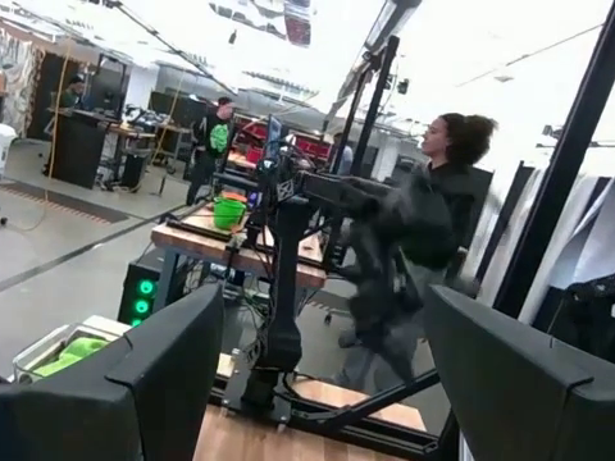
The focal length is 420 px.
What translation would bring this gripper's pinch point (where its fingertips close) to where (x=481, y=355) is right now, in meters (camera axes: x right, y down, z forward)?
(0.028, 0.004, -0.028)

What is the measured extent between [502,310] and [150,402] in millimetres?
762

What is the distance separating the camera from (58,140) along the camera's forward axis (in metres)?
5.11

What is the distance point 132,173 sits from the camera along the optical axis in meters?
5.57

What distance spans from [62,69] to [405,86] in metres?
4.27

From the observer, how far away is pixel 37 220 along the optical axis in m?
3.79

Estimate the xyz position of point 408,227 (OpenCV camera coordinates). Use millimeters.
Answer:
(113, -4, 474)

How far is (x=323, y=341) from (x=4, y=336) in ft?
6.65

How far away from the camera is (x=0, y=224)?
11.288 ft

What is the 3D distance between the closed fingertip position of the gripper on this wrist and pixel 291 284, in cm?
65.8

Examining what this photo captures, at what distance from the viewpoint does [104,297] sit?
9.208ft

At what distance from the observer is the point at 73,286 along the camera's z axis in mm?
2813

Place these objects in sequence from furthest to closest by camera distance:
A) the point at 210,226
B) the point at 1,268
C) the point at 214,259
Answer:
the point at 1,268 → the point at 210,226 → the point at 214,259

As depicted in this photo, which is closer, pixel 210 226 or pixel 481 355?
pixel 481 355

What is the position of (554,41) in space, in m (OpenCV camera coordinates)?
(2.468, -1.894, 4.236)

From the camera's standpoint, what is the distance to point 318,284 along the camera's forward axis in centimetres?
179.8

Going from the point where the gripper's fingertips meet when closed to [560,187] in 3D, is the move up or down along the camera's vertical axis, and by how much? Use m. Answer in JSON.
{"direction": "up", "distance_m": 0.090}

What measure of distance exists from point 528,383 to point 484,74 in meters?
5.88

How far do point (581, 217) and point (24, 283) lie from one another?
13.355ft

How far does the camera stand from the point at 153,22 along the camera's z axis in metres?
5.14

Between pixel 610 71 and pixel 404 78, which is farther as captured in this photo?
pixel 404 78

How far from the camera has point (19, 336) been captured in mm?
2120

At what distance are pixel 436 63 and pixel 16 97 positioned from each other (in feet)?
16.97

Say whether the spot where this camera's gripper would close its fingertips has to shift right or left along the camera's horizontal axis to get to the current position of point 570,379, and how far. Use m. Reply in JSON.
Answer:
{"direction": "right", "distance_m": 0.034}

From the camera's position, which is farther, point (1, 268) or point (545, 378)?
point (1, 268)

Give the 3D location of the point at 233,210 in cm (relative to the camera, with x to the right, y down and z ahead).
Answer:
(-38.4, -10.3, 214.4)

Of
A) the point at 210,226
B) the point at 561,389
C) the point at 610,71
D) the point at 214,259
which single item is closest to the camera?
the point at 561,389
